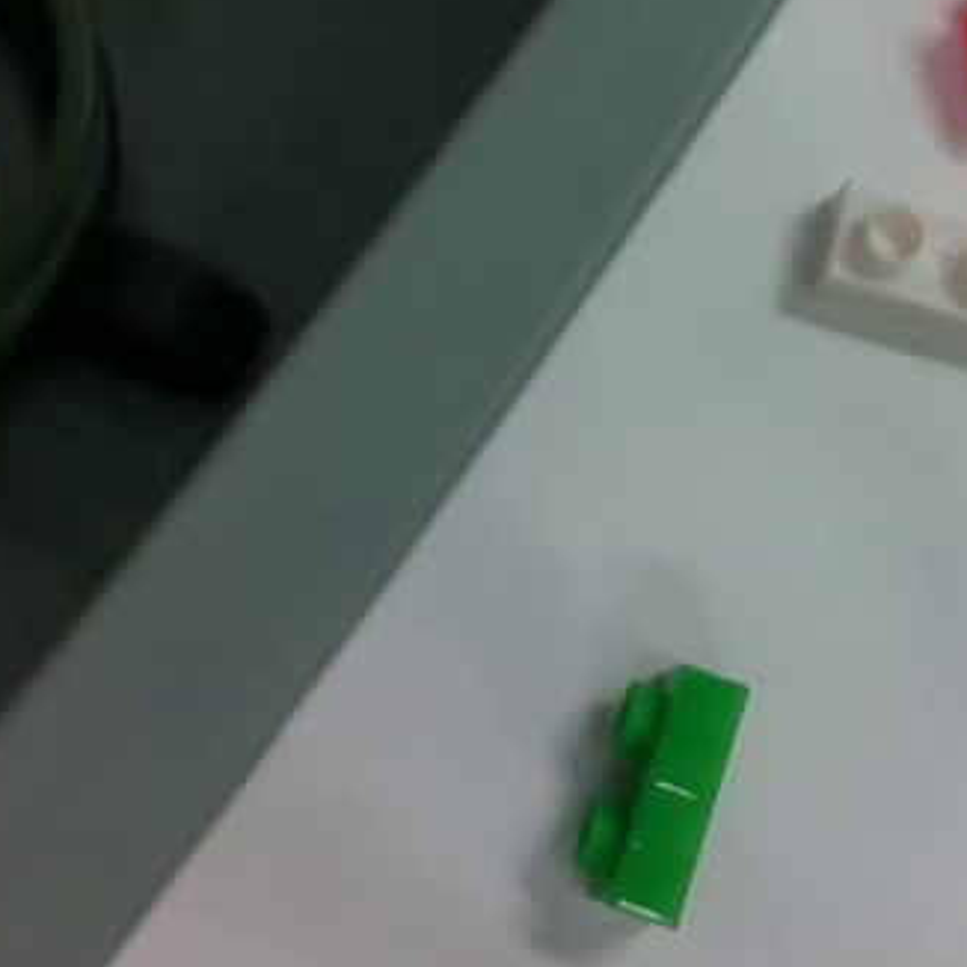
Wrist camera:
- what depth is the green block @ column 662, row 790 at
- Approximately 23.0 centimeters.
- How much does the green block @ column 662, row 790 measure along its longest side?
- Around 3.1 centimeters, longest side.
